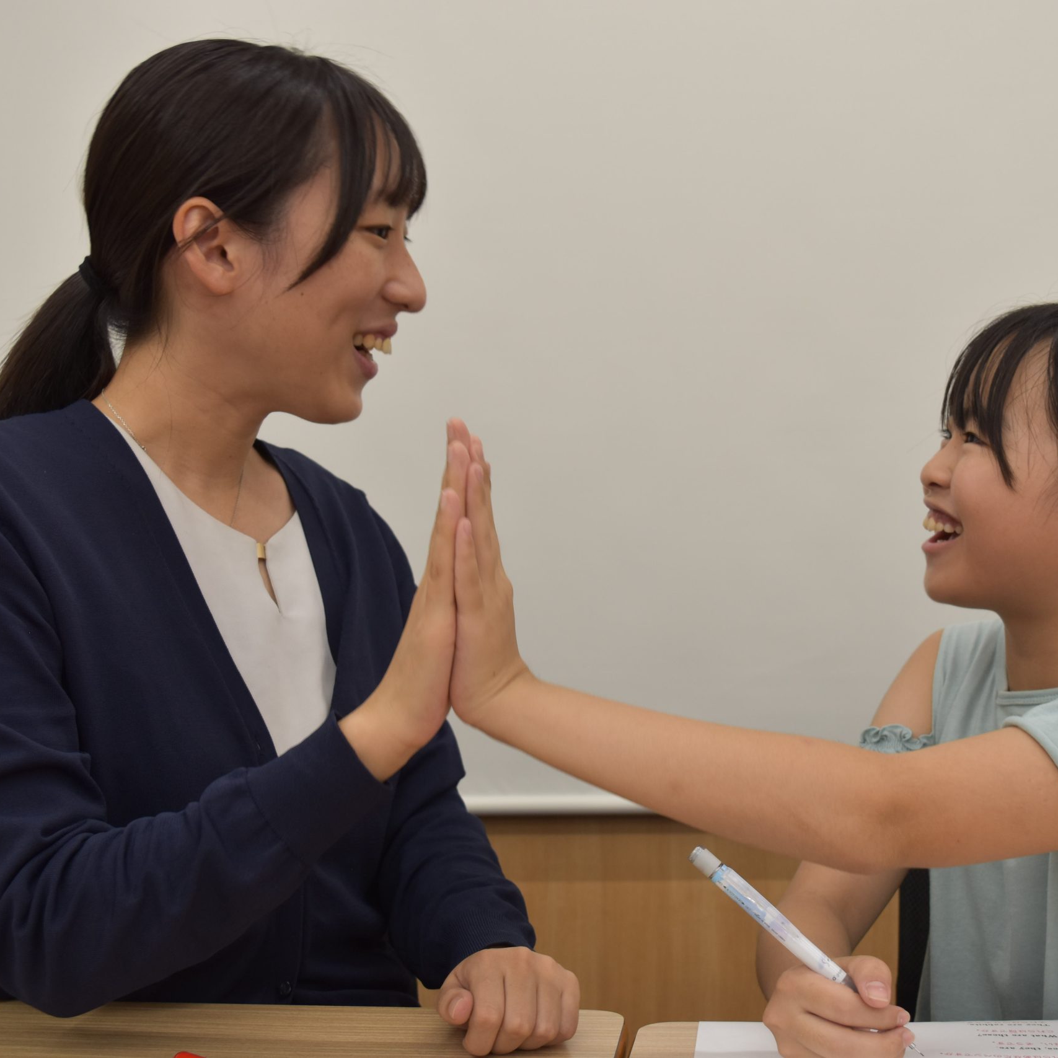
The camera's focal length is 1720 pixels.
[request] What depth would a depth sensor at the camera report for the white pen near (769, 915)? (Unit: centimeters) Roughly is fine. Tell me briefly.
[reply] The distance between the lens and the white pen near (769, 915) is 93 centimeters.
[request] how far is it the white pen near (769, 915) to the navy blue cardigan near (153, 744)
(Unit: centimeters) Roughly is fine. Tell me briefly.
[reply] Straight-line distance, the white pen near (769, 915) to the navy blue cardigan near (153, 744): 40 centimeters.
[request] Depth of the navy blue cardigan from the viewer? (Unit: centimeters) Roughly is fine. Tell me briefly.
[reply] The z-distance from the camera to the navy blue cardigan is 107 centimeters.
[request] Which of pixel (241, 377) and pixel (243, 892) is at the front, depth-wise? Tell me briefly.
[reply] Out of pixel (241, 377) and pixel (243, 892), closest to the camera is pixel (243, 892).
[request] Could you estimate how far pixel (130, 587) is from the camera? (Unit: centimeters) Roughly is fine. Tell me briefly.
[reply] From the viewpoint of this photo, pixel (130, 587) is 109 centimeters away.
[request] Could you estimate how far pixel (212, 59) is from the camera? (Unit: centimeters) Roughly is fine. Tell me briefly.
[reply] In camera coordinates, pixel (212, 59) has a depth of 114 centimeters.
